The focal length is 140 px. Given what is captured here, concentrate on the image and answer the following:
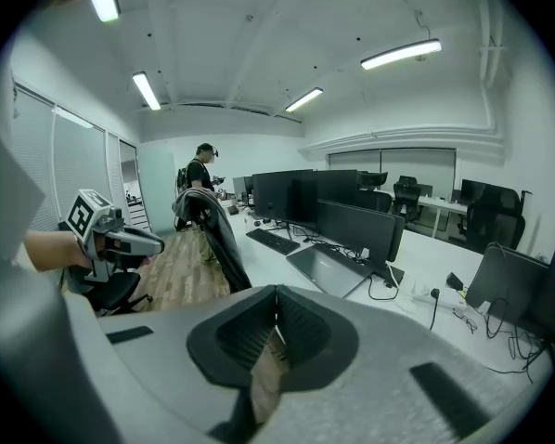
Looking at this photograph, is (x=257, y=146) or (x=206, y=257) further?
(x=257, y=146)

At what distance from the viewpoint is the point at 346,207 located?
73.9 cm

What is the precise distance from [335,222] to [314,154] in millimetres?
4825

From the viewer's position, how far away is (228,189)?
3.995 metres

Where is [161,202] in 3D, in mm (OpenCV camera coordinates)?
(-3111, -487, 3056)

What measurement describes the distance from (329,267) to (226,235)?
511 millimetres

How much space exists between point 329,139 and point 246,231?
3.943 m

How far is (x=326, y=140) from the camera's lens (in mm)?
3747

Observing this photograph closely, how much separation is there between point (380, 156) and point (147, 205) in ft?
20.790

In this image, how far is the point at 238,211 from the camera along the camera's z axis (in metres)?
1.863

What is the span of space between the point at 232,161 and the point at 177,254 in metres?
3.007

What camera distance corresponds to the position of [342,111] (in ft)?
9.991

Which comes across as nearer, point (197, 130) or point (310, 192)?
point (310, 192)

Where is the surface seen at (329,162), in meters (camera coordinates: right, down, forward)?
(1.850, -2.133, 4.585)

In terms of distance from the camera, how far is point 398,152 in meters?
2.548

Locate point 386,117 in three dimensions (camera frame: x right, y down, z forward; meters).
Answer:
(2.399, -2.254, 2.129)

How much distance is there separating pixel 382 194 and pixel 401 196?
1.495 m

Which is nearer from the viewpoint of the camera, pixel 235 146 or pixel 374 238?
pixel 374 238

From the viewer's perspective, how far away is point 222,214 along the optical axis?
659 mm

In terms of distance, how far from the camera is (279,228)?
3.937 ft

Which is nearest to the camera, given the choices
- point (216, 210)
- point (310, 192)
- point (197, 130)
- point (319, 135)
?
point (216, 210)

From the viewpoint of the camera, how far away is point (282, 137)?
457.8 centimetres

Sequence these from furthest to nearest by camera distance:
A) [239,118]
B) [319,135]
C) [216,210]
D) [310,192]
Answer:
[319,135], [239,118], [310,192], [216,210]
